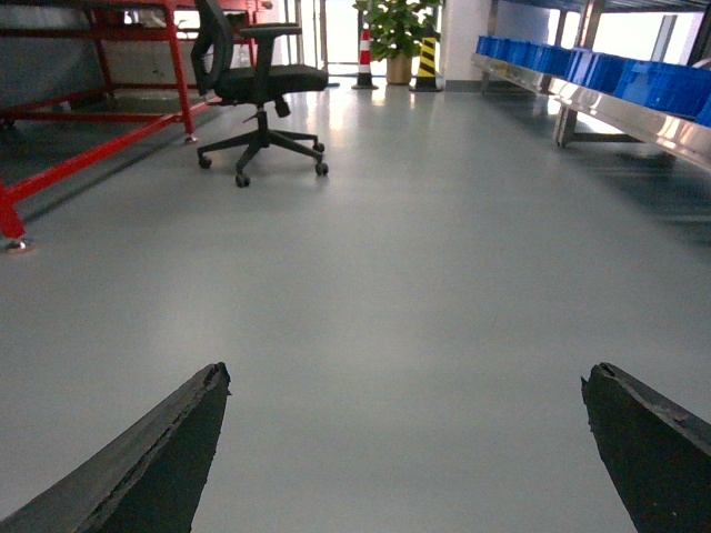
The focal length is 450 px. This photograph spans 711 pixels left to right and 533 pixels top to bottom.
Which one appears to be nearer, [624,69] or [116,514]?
[116,514]

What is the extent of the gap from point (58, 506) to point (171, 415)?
0.069ft

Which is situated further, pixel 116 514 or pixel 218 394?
pixel 218 394

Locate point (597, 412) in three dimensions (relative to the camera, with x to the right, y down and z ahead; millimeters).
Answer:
(50, 29, 94)

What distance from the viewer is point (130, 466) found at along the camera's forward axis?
7.0cm

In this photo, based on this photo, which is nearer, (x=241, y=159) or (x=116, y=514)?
(x=116, y=514)

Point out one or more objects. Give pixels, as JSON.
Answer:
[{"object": "striped post", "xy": [427, 56]}, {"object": "potted plant", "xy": [393, 33]}]

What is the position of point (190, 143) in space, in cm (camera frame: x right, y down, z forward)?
(-99.7, -77.1, 256.0)

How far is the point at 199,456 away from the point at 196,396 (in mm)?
13

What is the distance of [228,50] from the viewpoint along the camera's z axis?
181.5 cm

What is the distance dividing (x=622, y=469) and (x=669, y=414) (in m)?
0.02

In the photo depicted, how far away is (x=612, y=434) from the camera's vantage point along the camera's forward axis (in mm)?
89

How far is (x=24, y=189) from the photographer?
1.49 m

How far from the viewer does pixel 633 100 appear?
1.65 metres

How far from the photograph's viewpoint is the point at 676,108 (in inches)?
59.67

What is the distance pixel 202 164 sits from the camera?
2145 mm

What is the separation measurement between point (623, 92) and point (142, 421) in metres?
2.08

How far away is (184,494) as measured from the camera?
3.30 inches
